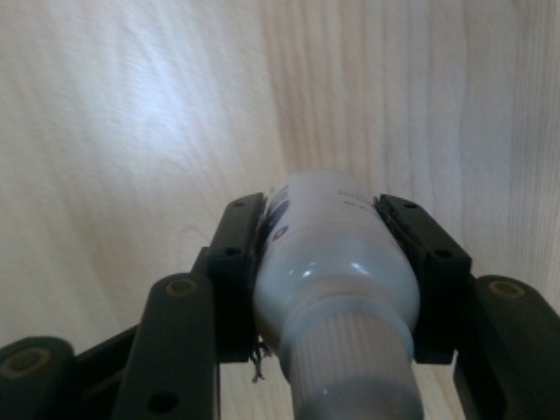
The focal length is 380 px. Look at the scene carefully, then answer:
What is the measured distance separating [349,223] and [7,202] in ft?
0.473

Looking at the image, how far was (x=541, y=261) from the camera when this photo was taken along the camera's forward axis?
166mm

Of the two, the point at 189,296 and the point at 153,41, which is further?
the point at 153,41

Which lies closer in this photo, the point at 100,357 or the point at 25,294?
the point at 100,357

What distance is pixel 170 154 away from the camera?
0.144 metres

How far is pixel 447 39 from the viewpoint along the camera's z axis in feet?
0.422

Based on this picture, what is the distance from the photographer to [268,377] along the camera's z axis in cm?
19.5

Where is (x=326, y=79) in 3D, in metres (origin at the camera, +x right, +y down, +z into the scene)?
(0.016, -0.046, 0.134)

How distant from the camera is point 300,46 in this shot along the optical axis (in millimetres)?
129

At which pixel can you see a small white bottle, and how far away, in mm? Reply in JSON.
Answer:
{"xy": [333, 263], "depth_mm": 71}

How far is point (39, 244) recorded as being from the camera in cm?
16.0

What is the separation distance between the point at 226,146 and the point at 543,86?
0.384ft

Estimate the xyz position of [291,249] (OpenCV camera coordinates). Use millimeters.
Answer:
(2, 8, 75)

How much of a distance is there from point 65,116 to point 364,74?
0.109m

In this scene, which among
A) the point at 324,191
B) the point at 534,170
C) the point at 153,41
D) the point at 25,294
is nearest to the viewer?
the point at 324,191

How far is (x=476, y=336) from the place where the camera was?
0.220 feet

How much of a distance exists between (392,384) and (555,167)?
13.9 cm

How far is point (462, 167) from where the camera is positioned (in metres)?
0.148
